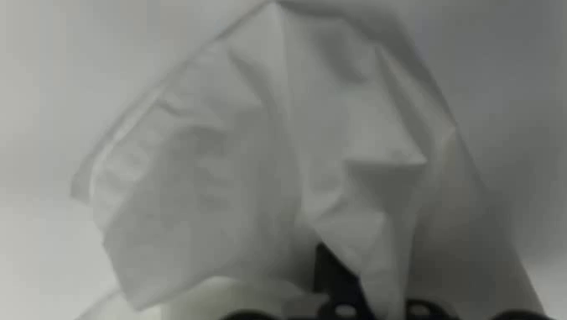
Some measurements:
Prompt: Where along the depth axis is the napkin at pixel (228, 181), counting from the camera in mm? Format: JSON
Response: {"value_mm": 161}

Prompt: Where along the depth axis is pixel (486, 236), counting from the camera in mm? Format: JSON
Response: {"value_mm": 169}

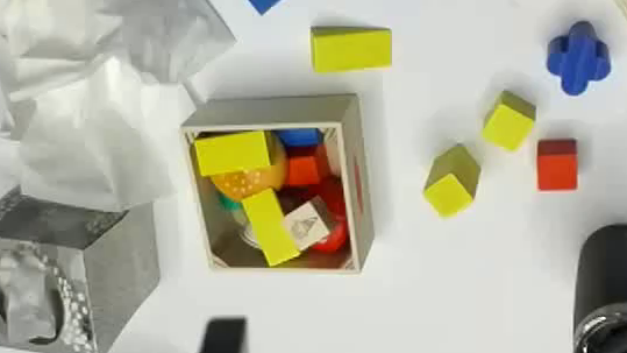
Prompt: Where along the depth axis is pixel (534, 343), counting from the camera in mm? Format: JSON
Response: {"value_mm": 744}

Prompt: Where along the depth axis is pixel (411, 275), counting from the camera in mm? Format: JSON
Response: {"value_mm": 750}

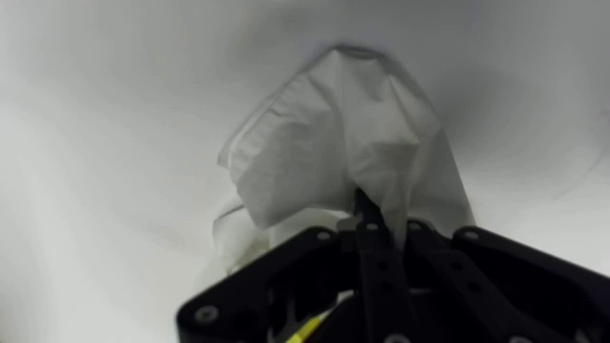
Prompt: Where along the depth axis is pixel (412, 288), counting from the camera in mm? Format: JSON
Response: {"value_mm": 108}

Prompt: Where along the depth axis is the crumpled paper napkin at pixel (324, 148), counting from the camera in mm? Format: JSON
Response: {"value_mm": 160}

